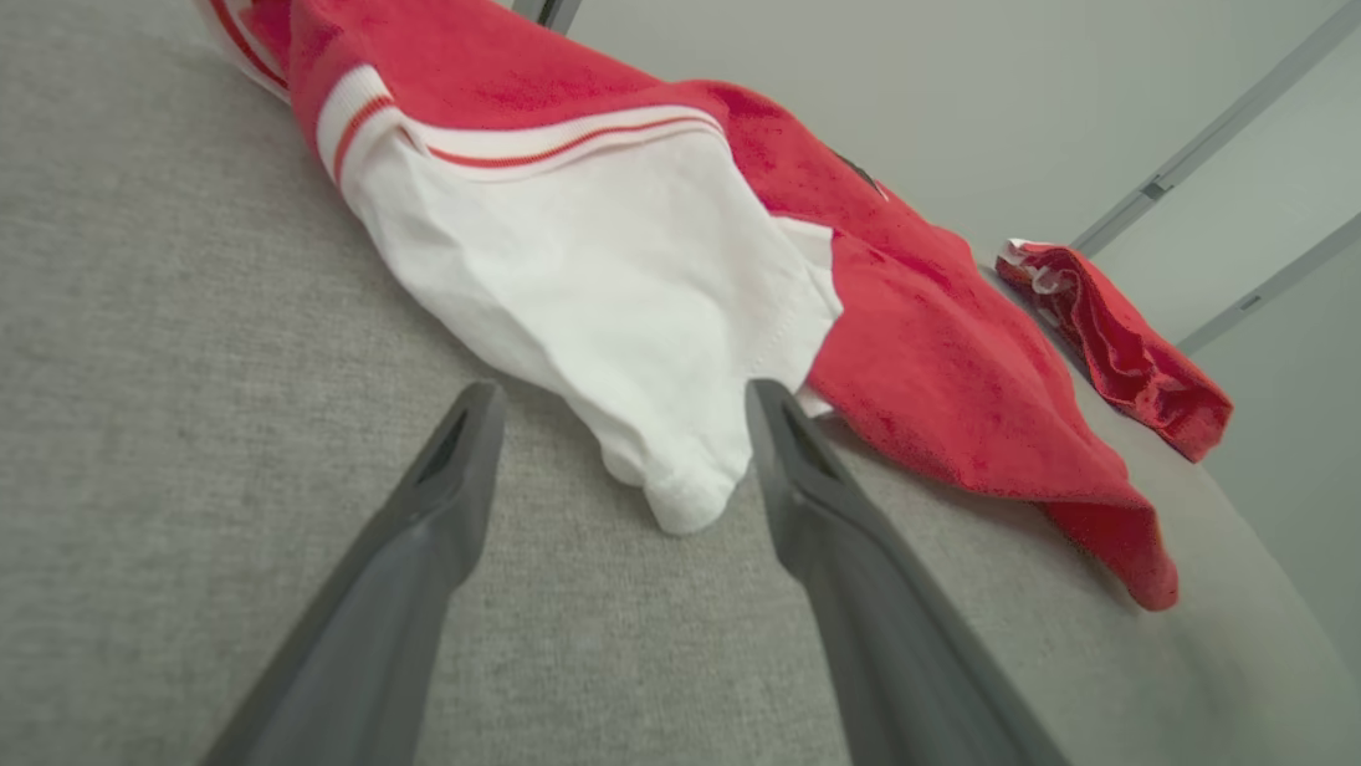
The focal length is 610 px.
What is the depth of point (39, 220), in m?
0.117
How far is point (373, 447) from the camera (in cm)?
12.3
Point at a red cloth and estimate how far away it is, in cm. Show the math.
Position in the image: (1150, 379)
Endpoints: (1010, 244), (1215, 445)
Apparent size = √((1215 - 1010)² + (445 - 244)²) = 287 px
Physical size ≈ 20.2 cm
Depth = focal length × physical size / apparent size = 610 × 20.2 / 287 = 42.9 cm
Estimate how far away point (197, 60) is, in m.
0.173
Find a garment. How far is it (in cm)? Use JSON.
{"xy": [956, 419], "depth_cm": 20.5}
